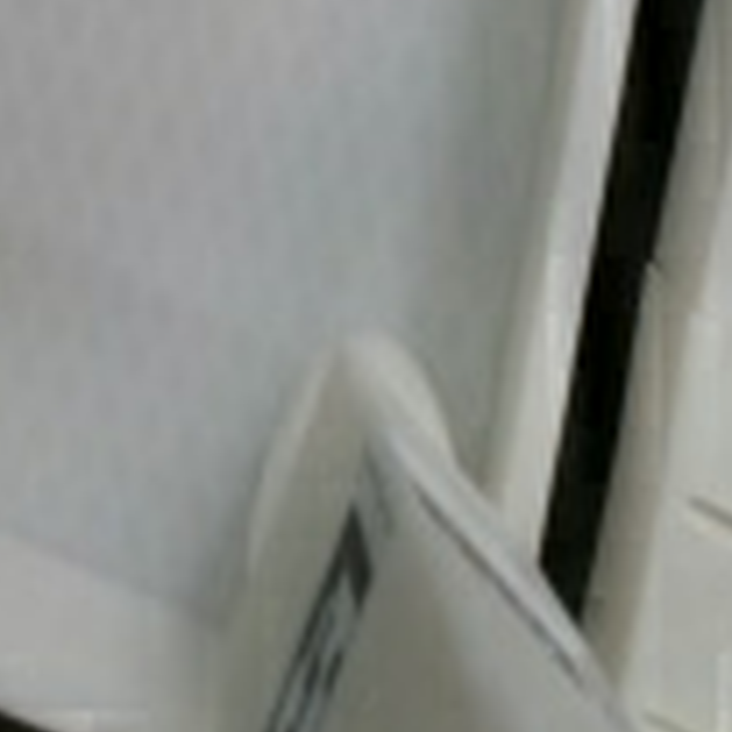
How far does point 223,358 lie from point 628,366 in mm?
69

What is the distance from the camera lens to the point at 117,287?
7.52 inches

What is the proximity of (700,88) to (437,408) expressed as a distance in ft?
0.170

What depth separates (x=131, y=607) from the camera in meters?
0.193

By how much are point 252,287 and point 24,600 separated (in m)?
0.046

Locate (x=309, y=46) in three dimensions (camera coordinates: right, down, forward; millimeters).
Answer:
(-9, -29, 186)

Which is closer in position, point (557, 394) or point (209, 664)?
point (557, 394)

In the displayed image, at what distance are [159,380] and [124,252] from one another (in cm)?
1.3

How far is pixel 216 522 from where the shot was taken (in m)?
0.195

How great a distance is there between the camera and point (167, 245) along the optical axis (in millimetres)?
190

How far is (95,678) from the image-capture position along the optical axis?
180mm

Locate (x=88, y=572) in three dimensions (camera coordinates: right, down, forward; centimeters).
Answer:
(-4.7, 2.0, 19.5)

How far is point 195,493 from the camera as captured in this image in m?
0.194

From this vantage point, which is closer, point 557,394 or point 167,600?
point 557,394

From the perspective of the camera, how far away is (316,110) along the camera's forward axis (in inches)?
7.35

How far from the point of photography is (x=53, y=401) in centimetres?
19.3

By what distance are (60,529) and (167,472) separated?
0.062 feet

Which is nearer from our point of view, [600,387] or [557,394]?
[557,394]

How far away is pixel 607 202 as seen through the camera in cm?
18.6

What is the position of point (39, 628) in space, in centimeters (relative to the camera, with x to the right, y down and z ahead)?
(-5.2, 2.4, 18.2)
